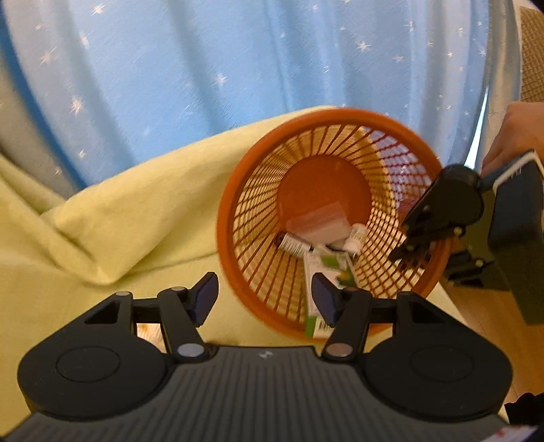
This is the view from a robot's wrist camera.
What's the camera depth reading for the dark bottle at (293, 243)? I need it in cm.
30.9 cm

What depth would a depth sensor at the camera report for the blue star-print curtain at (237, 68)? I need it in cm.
37.4 cm

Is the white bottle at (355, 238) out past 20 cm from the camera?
yes

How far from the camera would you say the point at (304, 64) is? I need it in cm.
40.9 cm

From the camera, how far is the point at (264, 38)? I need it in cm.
35.3 cm

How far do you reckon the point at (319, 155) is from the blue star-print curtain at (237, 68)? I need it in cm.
21.5 cm

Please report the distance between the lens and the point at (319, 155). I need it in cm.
32.5 cm

